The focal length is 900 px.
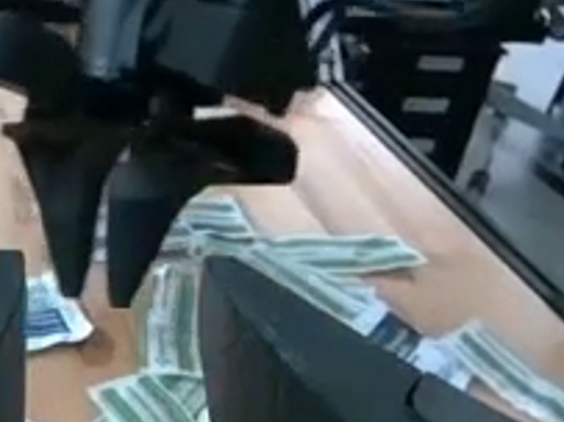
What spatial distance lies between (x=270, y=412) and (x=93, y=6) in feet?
1.093

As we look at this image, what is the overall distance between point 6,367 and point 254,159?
37.1 centimetres

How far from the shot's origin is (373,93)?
0.909 metres

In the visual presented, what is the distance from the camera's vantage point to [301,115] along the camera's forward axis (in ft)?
2.249

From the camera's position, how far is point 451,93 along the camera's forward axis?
0.942 meters

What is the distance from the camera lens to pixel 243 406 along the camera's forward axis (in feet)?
0.307

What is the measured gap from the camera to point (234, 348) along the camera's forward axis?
0.309 feet

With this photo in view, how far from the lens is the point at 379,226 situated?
0.562 meters

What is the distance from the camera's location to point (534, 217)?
2.904m

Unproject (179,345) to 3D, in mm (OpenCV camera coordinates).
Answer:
(-47, 61, 416)

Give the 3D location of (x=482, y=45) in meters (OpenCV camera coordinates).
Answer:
(0.184, -0.160, 0.929)

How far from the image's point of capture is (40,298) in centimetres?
42.2

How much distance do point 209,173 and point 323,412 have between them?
0.353 m

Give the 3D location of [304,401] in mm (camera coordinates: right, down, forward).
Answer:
(1, 16, 80)

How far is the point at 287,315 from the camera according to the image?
9.1 centimetres
